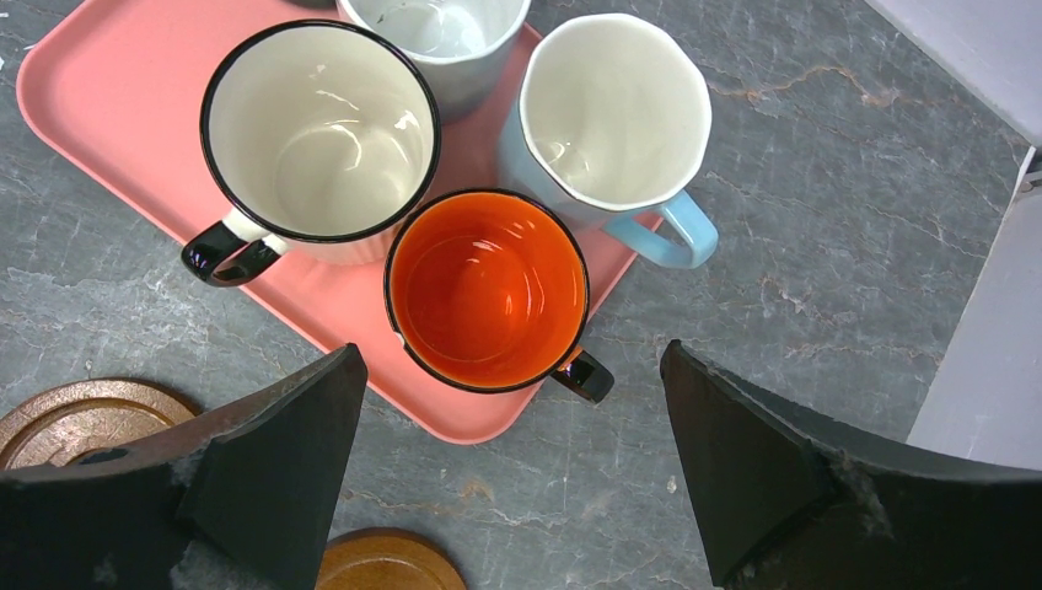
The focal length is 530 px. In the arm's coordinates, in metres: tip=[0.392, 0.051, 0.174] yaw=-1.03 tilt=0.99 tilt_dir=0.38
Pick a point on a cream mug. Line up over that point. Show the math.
Cream mug: pixel (320, 128)
Going straight down, the gripper lands at: (450, 348)
Error right in the picture ≈ -0.074 m
Error up in the picture ≈ 0.120 m
Picture right, in the arm's axes = (cos(yaw), sin(yaw)) = (cos(-1.03), sin(-1.03)) = (0.515, -0.857)
Picture up, in the arm's axes = (-sin(yaw), cos(yaw)) = (0.857, 0.515)
Move = error right * picture right + error up * picture up = -0.074 * (0.515, -0.857) + 0.120 * (0.857, 0.515) = (0.065, 0.125) m
Goal = tip + move = (0.392, 0.051) + (0.065, 0.125) = (0.457, 0.176) m
Distance to move = sqrt(0.065^2 + 0.125^2) = 0.141 m
Lined up before the move (within 0.02 m)? 0.141 >= 0.02, so no
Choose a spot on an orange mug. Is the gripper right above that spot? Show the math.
Orange mug: pixel (487, 279)
Going straight down, the gripper lands at: (450, 348)
Error right in the picture ≈ 0.021 m
Error up in the picture ≈ 0.040 m
Picture right, in the arm's axes = (cos(yaw), sin(yaw)) = (cos(-1.03), sin(-1.03)) = (0.515, -0.857)
Picture up, in the arm's axes = (-sin(yaw), cos(yaw)) = (0.857, 0.515)
Move = error right * picture right + error up * picture up = 0.021 * (0.515, -0.857) + 0.040 * (0.857, 0.515) = (0.045, 0.003) m
Goal = tip + move = (0.392, 0.051) + (0.045, 0.003) = (0.437, 0.054) m
Distance to move = sqrt(0.045^2 + 0.003^2) = 0.045 m
Lined up (within 0.02 m)? 0.045 >= 0.02, so no
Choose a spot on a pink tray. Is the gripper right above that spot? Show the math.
Pink tray: pixel (113, 76)
Going straight down, the gripper lands at: (450, 348)
Error right in the picture ≈ -0.177 m
Error up in the picture ≈ 0.140 m
Picture right, in the arm's axes = (cos(yaw), sin(yaw)) = (cos(-1.03), sin(-1.03)) = (0.515, -0.857)
Picture up, in the arm's axes = (-sin(yaw), cos(yaw)) = (0.857, 0.515)
Move = error right * picture right + error up * picture up = -0.177 * (0.515, -0.857) + 0.140 * (0.857, 0.515) = (0.029, 0.224) m
Goal = tip + move = (0.392, 0.051) + (0.029, 0.224) = (0.421, 0.275) m
Distance to move = sqrt(0.029^2 + 0.224^2) = 0.226 m
Lined up (within 0.02 m)? 0.226 >= 0.02, so no
